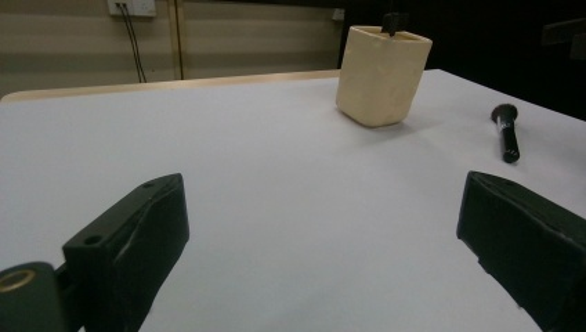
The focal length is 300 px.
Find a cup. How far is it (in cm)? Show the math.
Position in the image: (379, 76)
Endpoints: (363, 125), (390, 37)
Apparent size = √((390 - 363)² + (125 - 37)²) = 92 px
True size ≈ 10.6 cm
Distance = focal length · true size / apparent size = 300 · 10.6 / 92 = 34.6 cm
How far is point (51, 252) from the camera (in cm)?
18.3
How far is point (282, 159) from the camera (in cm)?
30.1
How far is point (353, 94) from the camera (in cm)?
37.8
